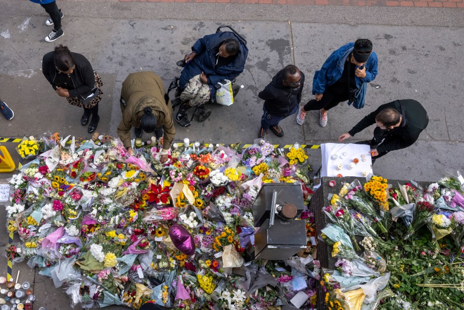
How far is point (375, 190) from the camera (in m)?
3.621
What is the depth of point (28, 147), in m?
4.465
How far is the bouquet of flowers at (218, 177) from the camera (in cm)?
408.6
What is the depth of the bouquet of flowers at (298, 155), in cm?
453.1
